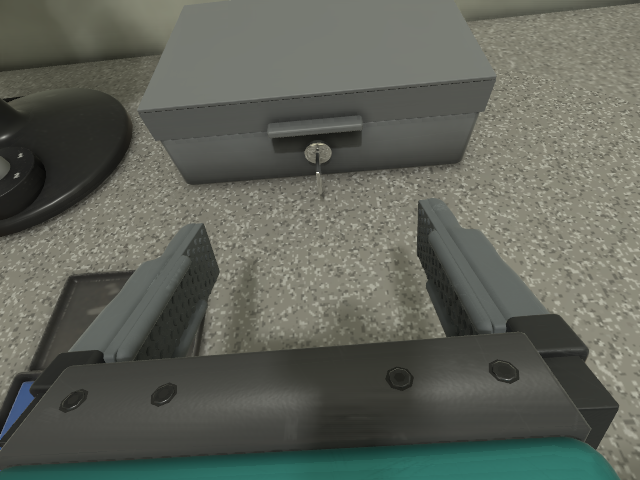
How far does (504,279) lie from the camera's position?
0.091m

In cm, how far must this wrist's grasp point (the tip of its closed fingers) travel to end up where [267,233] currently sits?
12.0

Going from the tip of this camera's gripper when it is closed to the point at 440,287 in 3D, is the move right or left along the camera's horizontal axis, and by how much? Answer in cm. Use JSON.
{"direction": "right", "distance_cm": 4.7}

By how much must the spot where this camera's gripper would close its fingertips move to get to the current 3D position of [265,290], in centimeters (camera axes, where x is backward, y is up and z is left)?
(-8.6, -3.7, 3.6)

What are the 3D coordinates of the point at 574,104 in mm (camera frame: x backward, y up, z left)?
(-320, 131, -245)

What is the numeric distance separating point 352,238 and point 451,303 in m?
0.150

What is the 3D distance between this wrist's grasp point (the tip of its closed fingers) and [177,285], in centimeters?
6.2

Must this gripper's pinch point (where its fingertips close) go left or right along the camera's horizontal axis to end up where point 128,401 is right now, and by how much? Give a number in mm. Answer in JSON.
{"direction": "left", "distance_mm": 32}

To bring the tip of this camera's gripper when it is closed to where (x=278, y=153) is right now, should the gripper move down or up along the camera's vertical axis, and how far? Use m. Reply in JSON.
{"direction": "up", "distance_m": 0.070}

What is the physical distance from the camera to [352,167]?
288 millimetres

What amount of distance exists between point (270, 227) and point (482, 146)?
20.3cm

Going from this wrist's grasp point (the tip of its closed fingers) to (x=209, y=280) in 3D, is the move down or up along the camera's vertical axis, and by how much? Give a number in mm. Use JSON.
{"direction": "down", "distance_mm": 19}

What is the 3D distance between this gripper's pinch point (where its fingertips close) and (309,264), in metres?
0.096

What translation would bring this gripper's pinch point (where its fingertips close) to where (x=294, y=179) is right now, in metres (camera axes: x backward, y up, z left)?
(-0.144, 0.053, 0.019)

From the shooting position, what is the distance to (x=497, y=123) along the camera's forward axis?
12.38 inches

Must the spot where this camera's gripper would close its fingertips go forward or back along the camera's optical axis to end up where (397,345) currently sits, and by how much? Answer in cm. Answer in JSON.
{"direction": "back", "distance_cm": 8.9}

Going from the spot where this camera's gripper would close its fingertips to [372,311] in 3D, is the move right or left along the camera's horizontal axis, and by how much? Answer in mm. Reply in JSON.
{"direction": "right", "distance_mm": 39}

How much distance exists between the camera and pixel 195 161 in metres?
0.277

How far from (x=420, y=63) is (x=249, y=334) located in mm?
224

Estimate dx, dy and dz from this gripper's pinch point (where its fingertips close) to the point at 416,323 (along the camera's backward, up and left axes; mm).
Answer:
(-63, -55, -66)
